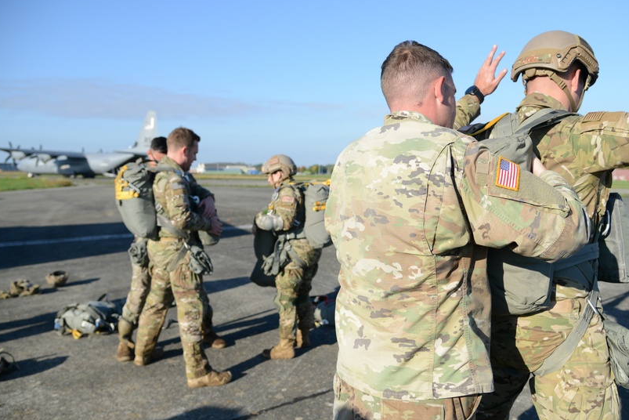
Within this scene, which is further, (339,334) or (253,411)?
(253,411)

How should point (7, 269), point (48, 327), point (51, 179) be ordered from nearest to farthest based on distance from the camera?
point (48, 327) → point (7, 269) → point (51, 179)

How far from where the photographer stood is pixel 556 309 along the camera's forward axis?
87.5 inches

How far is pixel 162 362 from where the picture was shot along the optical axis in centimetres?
511

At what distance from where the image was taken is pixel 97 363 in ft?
16.8

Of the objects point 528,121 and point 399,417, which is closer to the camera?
point 399,417

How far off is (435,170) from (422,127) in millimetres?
221

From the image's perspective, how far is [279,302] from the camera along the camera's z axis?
5167 mm

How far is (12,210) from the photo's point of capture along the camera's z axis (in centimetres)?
2194

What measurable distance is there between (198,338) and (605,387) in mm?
3356

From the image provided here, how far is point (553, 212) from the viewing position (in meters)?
1.69

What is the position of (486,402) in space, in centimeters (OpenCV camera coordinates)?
(87, 98, 244)

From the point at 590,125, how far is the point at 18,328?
21.5ft

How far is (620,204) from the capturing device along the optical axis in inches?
98.5

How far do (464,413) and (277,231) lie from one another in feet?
12.4

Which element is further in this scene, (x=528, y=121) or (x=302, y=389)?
(x=302, y=389)

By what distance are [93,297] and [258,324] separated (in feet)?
9.64

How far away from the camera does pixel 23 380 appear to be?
476 cm

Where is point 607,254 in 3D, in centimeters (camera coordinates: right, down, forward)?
(153, 23, 249)

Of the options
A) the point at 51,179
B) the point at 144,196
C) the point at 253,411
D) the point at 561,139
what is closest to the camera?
the point at 561,139

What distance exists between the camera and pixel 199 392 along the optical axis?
438 cm

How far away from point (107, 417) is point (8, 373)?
1.60m

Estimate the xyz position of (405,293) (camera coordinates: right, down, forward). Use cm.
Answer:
(34, 31, 182)
